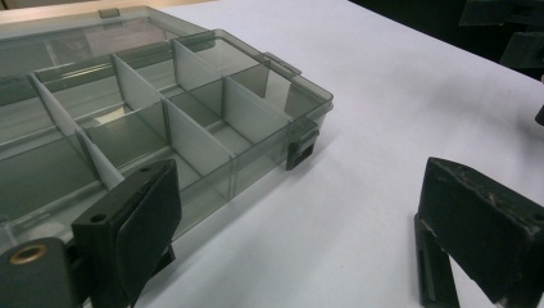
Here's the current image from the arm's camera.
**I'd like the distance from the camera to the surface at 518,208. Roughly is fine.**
7 centimeters

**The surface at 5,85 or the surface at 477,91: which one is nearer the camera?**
the surface at 5,85

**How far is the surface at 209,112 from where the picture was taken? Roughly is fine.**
21 centimeters

